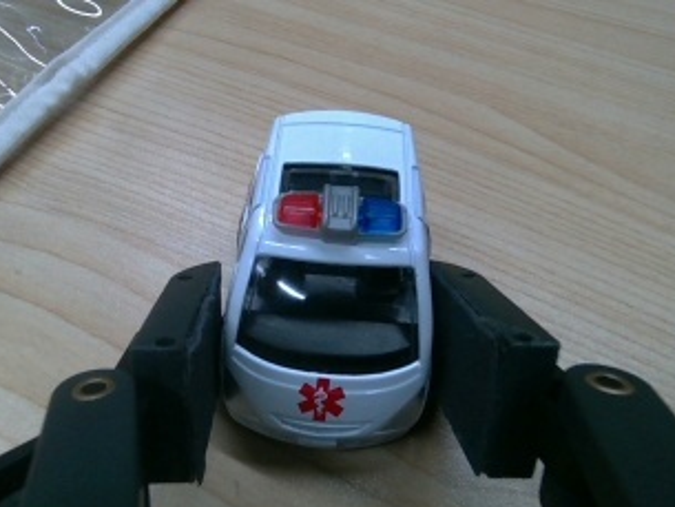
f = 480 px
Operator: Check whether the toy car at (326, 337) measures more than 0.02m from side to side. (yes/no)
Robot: Yes.
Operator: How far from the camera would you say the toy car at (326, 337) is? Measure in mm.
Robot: 79mm.
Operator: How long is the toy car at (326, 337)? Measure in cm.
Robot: 6.3cm.
